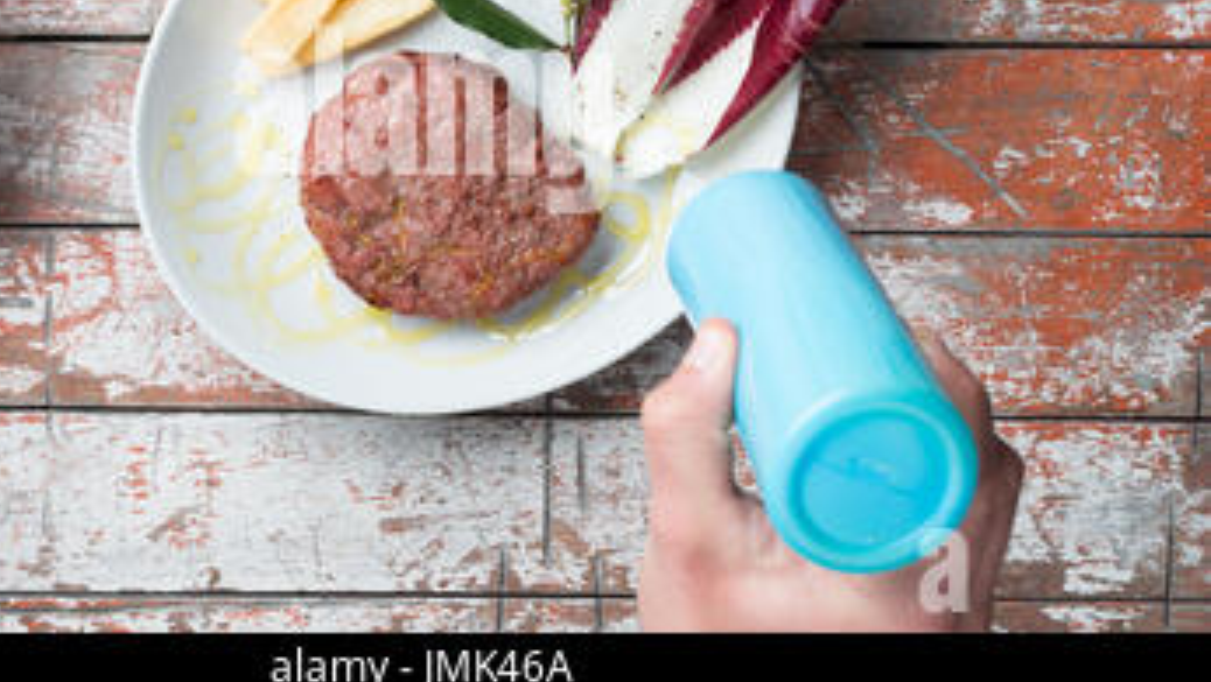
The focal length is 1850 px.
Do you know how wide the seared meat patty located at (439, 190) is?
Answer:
approximately 0.108 meters
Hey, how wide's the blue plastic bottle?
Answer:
approximately 0.063 meters
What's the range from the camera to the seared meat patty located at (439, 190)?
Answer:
approximately 0.772 meters
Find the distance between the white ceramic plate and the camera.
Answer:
approximately 0.806 meters
